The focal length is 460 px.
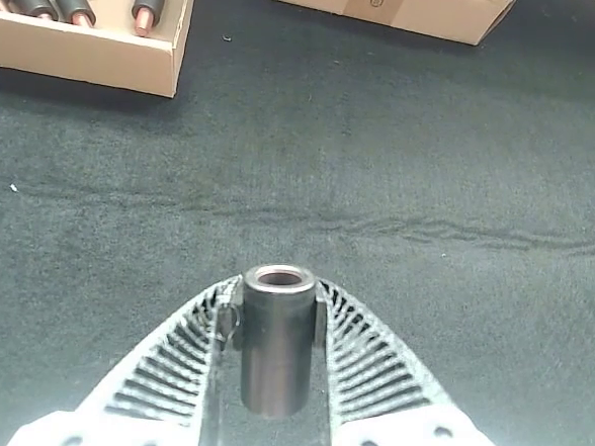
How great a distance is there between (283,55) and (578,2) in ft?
1.190

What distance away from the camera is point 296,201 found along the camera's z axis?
294 mm

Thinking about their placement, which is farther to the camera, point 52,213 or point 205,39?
point 205,39

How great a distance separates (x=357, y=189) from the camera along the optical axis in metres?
0.310

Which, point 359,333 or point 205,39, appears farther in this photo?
point 205,39

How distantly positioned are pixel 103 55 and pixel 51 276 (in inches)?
4.98

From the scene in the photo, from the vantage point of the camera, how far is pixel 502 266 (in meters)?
0.308

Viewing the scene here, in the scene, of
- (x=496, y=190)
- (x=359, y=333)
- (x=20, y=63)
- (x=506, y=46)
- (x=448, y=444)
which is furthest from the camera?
(x=506, y=46)

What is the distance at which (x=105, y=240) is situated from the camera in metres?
0.253

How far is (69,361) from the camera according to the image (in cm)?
22.1

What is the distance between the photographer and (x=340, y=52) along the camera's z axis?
14.58 inches

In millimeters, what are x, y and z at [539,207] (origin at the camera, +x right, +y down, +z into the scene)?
(177, -11, 340)

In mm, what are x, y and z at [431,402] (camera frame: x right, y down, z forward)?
(24, 33, 85)

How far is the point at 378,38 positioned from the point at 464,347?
0.258m

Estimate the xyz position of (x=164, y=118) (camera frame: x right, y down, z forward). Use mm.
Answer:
(-87, -68, 300)

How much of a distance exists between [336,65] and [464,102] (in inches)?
4.32

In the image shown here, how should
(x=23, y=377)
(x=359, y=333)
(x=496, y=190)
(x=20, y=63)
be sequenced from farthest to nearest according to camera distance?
(x=496, y=190), (x=20, y=63), (x=23, y=377), (x=359, y=333)

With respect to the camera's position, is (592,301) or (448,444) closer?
(448,444)

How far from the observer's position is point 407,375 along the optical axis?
92mm

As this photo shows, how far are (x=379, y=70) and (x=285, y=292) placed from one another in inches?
11.92

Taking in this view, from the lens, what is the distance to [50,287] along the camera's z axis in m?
0.235

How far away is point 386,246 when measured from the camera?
0.965 ft

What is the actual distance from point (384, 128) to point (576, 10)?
1.035 feet
